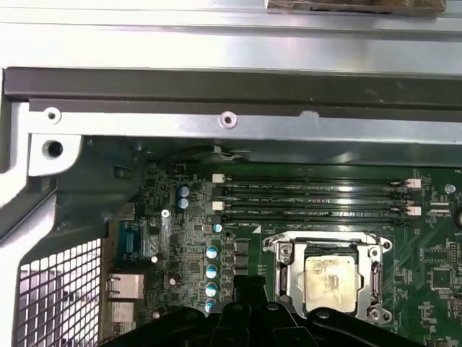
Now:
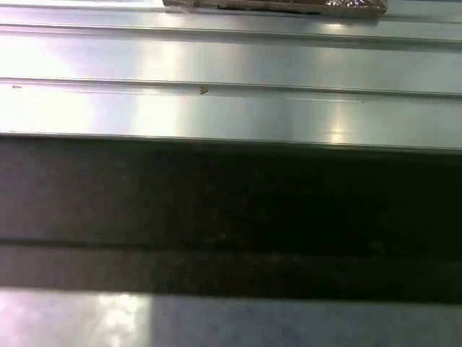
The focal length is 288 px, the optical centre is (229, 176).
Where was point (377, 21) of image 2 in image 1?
[436, 18]
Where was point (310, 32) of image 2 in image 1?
[382, 28]
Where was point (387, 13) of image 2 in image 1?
[444, 12]
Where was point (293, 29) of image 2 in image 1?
[369, 26]
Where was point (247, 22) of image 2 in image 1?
[333, 21]
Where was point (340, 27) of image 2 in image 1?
[406, 24]
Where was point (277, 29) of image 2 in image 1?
[356, 26]
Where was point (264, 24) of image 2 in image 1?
[346, 22]
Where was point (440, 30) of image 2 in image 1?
out of view
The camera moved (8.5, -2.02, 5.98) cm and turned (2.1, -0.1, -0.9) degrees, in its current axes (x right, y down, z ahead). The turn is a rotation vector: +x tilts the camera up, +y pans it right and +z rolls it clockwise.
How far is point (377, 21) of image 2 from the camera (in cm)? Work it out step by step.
Match in image 1: (436, 18)
Lens distortion: small
Corrected for the turn = (436, 18) rotated by (-2.1, 0.1, 0.9) degrees = (435, 34)
Shift in x = 435 − 377 = 58 px
Pixels from centre = 435 − 229 = 206 px
Depth = (focal length × move right − pixels from centre × move ahead) ÷ shift = (288 × 8.5 − 206 × 5.98) ÷ 58 = (2448 − 1231.88) ÷ 58 = 1216.12 ÷ 58 = 21.0 cm
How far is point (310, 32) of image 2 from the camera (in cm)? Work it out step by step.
Match in image 1: (382, 28)
Lens distortion: small
Corrected for the turn = (382, 28) rotated by (-2.1, 0.1, 0.9) degrees = (382, 43)
Shift in x = 382 − 310 = 72 px
Pixels from centre = 382 − 229 = 153 px
Depth = (focal length × move right − pixels from centre × move ahead) ÷ shift = (288 × 8.5 − 153 × 5.98) ÷ 72 = (2448 − 914.94) ÷ 72 = 1533.06 ÷ 72 = 21.3 cm
